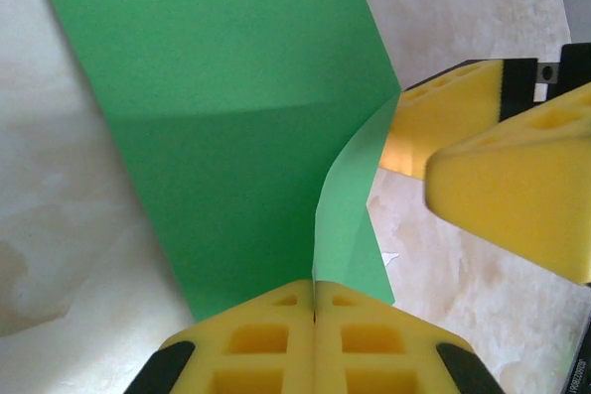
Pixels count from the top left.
The green paper sheet at (225, 42): left or right of the hand?
Answer: Left
Estimate the distance between the camera and the green paper sheet at (225, 42). Answer in inches.
Answer: 4.9 in
In the wrist-mounted camera's frame, is an up or a down shift needed to point at the green paper sheet at (225, 42)?
Answer: Up
